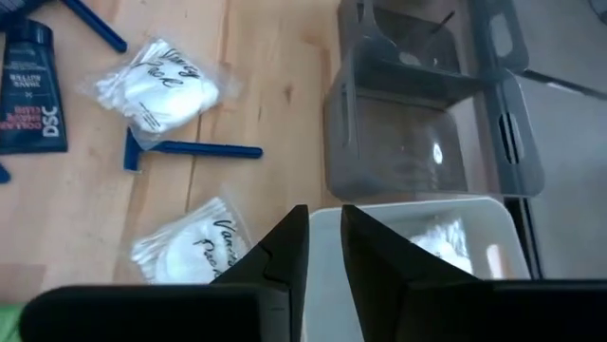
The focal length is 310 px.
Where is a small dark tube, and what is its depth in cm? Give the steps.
Location: (32, 123)
Opposite edges: (33, 21), (33, 152)
Size in the image = 152 - 21 = 131 px
Physical size ≈ 10.2 cm
Distance = focal length · physical size / size in the image = 310 · 10.2 / 131 = 24.1 cm
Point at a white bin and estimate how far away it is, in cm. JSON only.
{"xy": [329, 312], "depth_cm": 26.7}
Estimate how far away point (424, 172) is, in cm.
34.7
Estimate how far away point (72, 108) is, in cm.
25.4
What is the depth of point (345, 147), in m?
0.256
